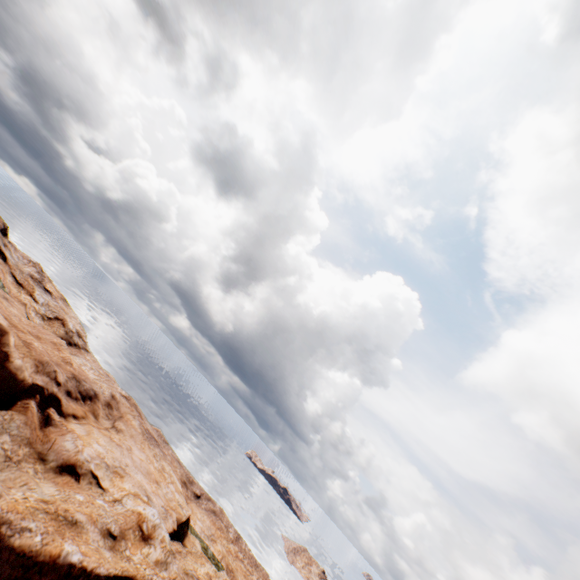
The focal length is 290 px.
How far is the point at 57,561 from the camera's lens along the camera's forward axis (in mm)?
14859

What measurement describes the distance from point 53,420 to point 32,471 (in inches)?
158

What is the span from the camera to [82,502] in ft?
61.6

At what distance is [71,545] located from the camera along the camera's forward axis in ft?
51.7

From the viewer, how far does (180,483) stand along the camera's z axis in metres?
37.9

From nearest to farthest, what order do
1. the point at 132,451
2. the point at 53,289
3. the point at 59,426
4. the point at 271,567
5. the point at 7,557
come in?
the point at 7,557 → the point at 59,426 → the point at 132,451 → the point at 53,289 → the point at 271,567

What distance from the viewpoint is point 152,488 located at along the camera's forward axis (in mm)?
27828

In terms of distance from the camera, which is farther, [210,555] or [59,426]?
[210,555]

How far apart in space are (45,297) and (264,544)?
3266 inches

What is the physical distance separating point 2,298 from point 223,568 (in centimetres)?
3807

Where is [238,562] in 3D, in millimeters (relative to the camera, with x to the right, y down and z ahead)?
(-6825, 36301, 38656)

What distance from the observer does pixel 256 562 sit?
139 ft

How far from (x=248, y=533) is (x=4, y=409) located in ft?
256

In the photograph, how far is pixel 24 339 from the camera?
21.9 meters

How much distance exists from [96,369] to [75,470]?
635 inches

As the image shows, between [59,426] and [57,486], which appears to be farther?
[59,426]

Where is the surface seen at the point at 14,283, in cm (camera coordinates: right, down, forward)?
(-2796, -69, 2948)

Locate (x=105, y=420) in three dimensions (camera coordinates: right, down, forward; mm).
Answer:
(-18402, 13067, 28938)

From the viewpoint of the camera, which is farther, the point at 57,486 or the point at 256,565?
the point at 256,565

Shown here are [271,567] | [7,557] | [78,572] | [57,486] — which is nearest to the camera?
[7,557]

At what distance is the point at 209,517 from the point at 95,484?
2496 centimetres

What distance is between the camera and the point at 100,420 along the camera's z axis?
28.1 meters

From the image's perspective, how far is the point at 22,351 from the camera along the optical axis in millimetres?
20516
